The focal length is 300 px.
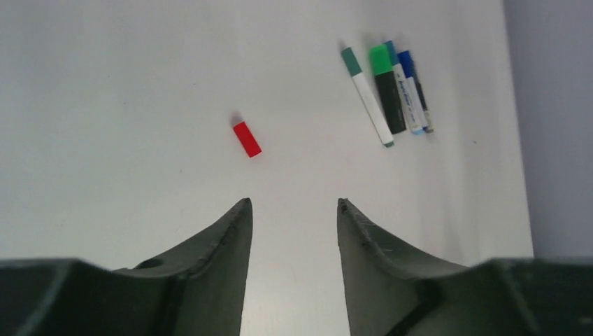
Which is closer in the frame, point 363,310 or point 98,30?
point 363,310

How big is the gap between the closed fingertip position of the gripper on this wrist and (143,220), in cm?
13.1

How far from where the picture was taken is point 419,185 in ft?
1.274

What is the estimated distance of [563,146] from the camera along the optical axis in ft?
1.796

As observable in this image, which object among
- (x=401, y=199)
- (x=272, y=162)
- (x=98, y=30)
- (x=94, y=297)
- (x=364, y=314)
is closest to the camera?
(x=94, y=297)

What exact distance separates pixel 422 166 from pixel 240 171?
0.254m

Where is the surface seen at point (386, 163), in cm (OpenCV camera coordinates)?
(10.5, -0.7, 35.8)

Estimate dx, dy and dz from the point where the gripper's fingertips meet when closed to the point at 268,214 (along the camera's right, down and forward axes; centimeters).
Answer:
(-2.5, 2.3, 12.1)

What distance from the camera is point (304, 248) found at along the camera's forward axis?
0.944 ft

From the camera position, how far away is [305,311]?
0.929 feet

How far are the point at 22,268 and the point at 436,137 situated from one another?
1.466 ft

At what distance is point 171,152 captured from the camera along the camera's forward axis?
0.230 meters

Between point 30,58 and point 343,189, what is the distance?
0.270 m

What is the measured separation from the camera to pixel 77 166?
198 mm

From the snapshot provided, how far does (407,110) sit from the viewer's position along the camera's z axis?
0.378m

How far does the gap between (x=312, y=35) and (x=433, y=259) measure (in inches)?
11.30

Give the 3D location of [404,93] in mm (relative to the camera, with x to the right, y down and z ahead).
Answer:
(133, -95, 374)

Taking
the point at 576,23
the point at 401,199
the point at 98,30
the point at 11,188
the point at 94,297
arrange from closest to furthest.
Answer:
the point at 94,297
the point at 11,188
the point at 98,30
the point at 401,199
the point at 576,23

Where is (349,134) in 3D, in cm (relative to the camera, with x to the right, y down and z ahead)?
(5.7, -3.8, 33.0)

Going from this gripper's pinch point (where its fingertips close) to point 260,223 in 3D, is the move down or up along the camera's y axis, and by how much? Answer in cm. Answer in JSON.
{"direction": "down", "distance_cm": 3.0}

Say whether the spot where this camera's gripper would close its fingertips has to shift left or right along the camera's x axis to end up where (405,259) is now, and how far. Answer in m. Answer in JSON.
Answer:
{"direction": "right", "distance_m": 0.029}

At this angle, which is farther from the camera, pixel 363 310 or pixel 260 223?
pixel 260 223

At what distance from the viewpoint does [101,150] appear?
0.206m

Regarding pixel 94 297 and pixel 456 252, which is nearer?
pixel 94 297

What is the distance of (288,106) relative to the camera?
29.1 cm

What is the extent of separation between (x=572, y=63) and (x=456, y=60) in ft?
0.834

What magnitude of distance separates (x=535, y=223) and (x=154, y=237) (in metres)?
0.681
